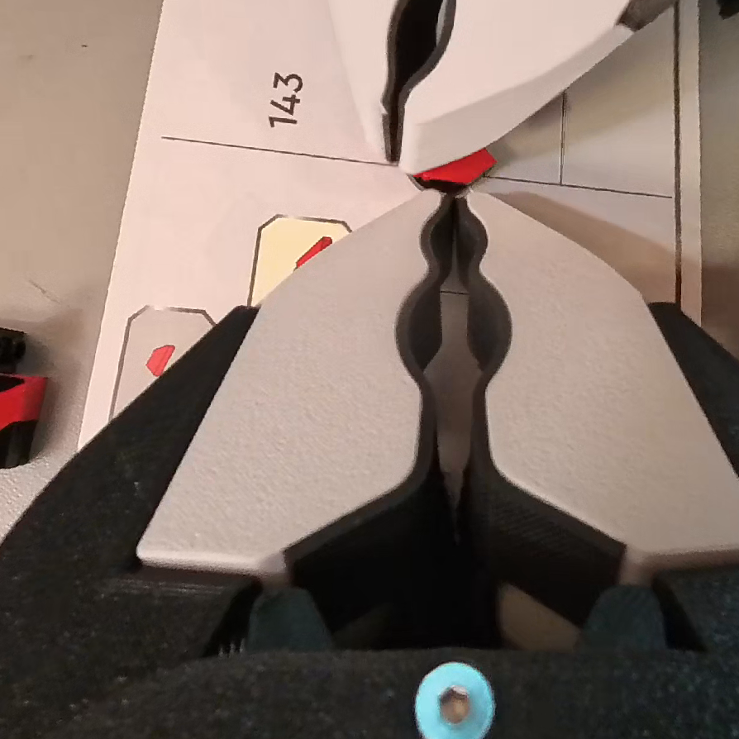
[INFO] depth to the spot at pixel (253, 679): 0.059 m
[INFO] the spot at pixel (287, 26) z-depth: 0.143 m
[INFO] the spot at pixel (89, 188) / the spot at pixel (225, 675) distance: 0.112 m
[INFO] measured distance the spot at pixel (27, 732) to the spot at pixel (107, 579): 0.012 m
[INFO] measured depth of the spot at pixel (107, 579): 0.071 m
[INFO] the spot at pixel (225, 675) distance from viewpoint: 0.059 m
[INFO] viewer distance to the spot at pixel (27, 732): 0.063 m
